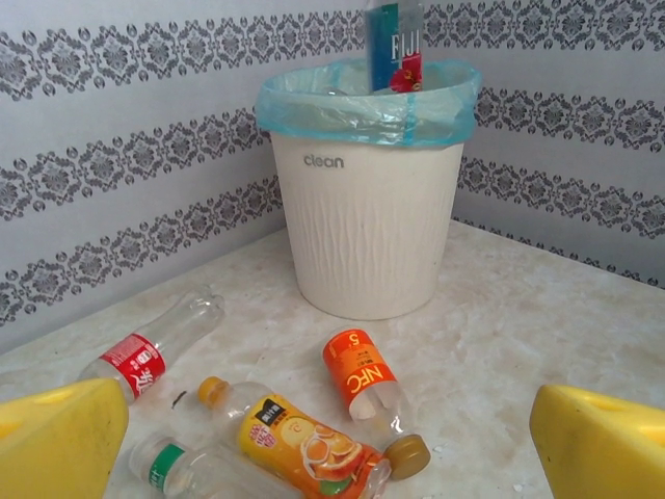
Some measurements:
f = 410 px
if the hand moves 10 inches straight ahead, does it still fall short of the bin at [364, 239]
Yes
If the gripper were to line up with the bin at [364, 239], would it shift left or right? Reply in plain English.
Right for the bin at [364, 239].
